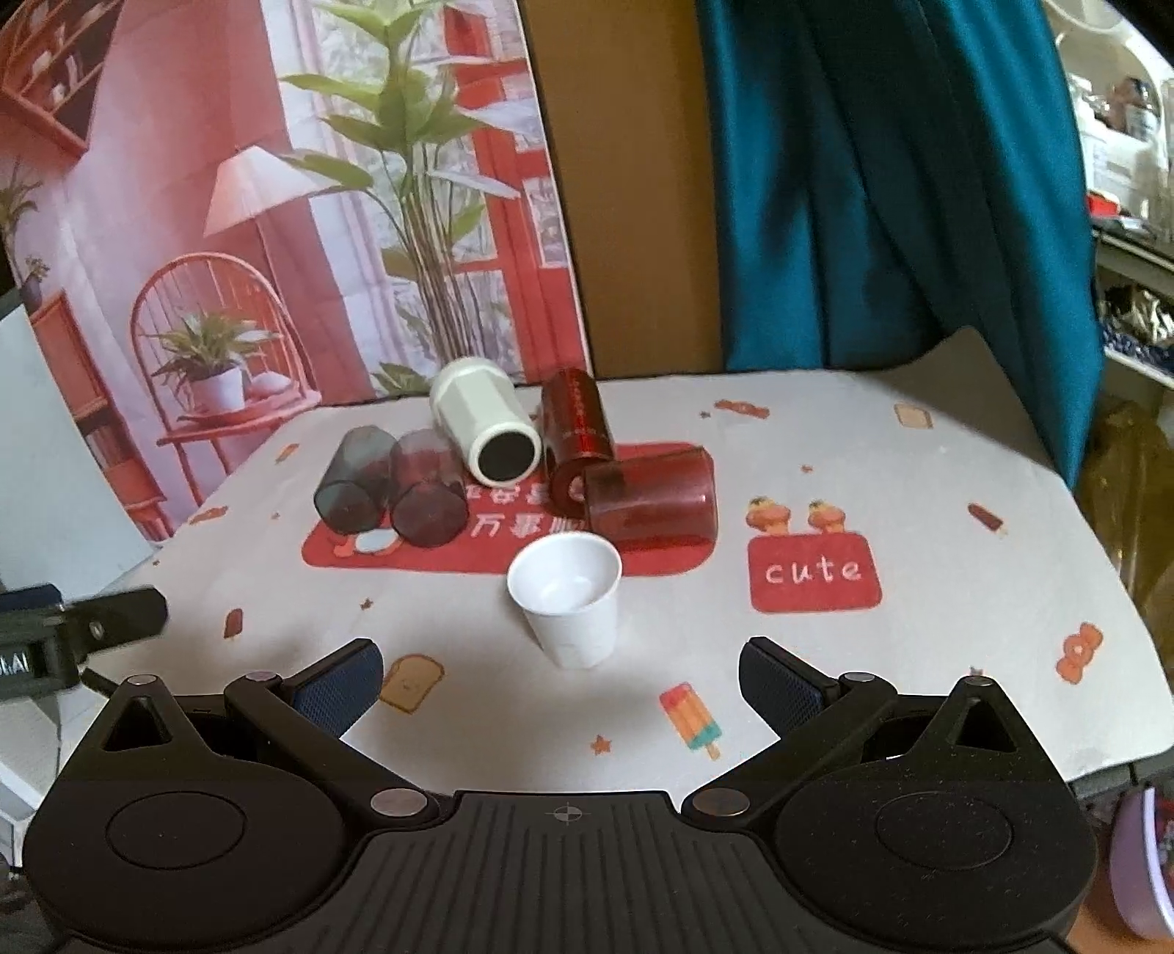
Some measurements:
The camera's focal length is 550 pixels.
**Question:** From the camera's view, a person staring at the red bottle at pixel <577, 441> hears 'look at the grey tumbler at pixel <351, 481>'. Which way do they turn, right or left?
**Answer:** left

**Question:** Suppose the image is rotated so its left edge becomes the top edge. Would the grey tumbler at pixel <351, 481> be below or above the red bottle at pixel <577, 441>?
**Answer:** above

